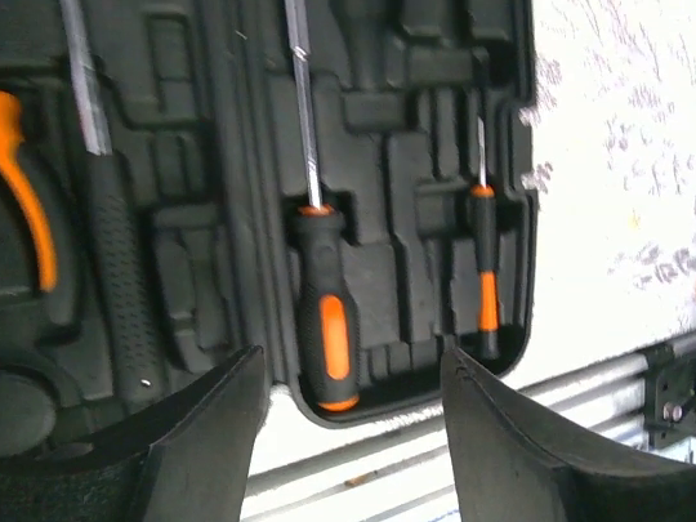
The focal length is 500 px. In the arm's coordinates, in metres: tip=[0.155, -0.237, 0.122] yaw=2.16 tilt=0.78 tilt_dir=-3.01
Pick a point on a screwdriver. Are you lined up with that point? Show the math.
Screwdriver: at (483, 200)
Going straight down, the gripper lands at: (276, 302)
Error right in the image ≈ 0.113 m
Error up in the image ≈ 0.045 m
Image right, in the arm's axes = (cos(yaw), sin(yaw)) = (cos(2.16), sin(2.16)) = (-0.556, 0.831)
Image up, in the arm's axes = (-sin(yaw), cos(yaw)) = (-0.831, -0.556)
Move = error right · image right + error up · image up = 0.113 · (-0.556, 0.831) + 0.045 · (-0.831, -0.556) = (-0.100, 0.069) m
Target = tip + move = (0.155, -0.237) + (-0.100, 0.069) = (0.055, -0.168) m
Length of the move = √((-0.100)² + 0.069²) = 0.121 m
Lined up (within 0.02 m)? 0.121 ≥ 0.02, so no
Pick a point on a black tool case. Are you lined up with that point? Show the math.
Black tool case: at (192, 56)
Going straight down, the gripper lands at: (276, 302)
Error right in the image ≈ -0.031 m
Error up in the image ≈ 0.101 m
Image right, in the arm's axes = (cos(yaw), sin(yaw)) = (cos(2.16), sin(2.16)) = (-0.556, 0.831)
Image up, in the arm's axes = (-sin(yaw), cos(yaw)) = (-0.831, -0.556)
Move = error right · image right + error up · image up = -0.031 · (-0.556, 0.831) + 0.101 · (-0.831, -0.556) = (-0.067, -0.082) m
Target = tip + move = (0.155, -0.237) + (-0.067, -0.082) = (0.088, -0.319) m
Length of the move = √((-0.067)² + (-0.082)²) = 0.106 m
Lined up (within 0.02 m)? 0.106 ≥ 0.02, so no
